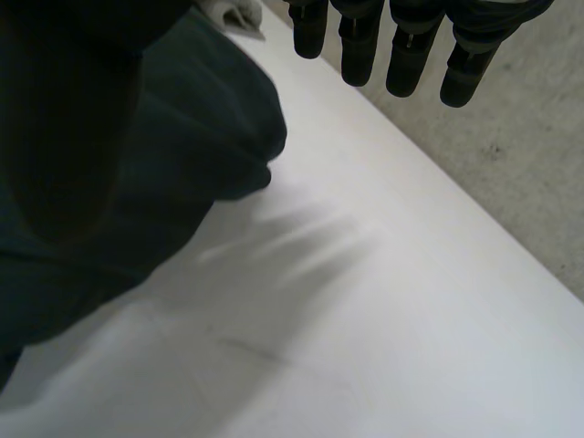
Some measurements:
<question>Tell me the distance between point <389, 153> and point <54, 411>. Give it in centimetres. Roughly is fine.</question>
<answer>Close to 47cm.</answer>
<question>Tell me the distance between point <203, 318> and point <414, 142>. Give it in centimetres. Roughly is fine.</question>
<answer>Close to 53cm.</answer>
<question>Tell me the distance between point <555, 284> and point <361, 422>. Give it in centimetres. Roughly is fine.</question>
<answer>Close to 47cm.</answer>
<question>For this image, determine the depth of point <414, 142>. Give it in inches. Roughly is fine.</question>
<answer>Roughly 24in from the viewpoint.</answer>
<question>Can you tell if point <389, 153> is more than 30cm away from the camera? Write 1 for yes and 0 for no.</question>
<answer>1</answer>
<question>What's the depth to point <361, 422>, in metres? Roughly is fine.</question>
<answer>Estimated at 0.20m.</answer>
